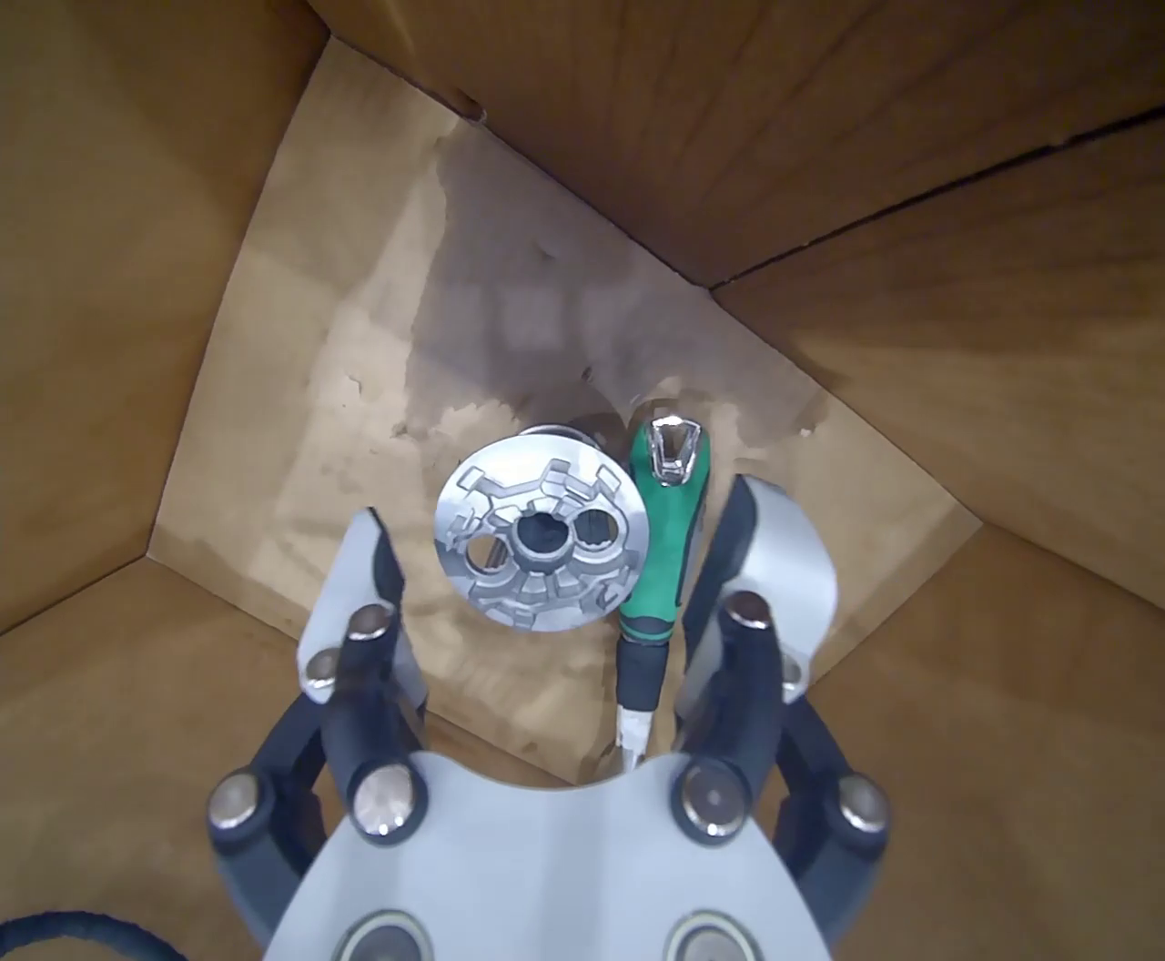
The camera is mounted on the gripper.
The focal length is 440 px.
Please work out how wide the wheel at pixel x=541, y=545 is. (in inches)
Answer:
Approx. 2.2 in
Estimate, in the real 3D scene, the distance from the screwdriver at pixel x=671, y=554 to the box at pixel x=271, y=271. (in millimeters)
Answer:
Approx. 171 mm
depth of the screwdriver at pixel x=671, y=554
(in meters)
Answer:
Approx. 0.153 m
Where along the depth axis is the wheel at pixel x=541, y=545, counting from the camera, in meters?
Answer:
Approx. 0.116 m
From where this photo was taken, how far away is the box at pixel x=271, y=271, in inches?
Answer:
Approx. 5.9 in
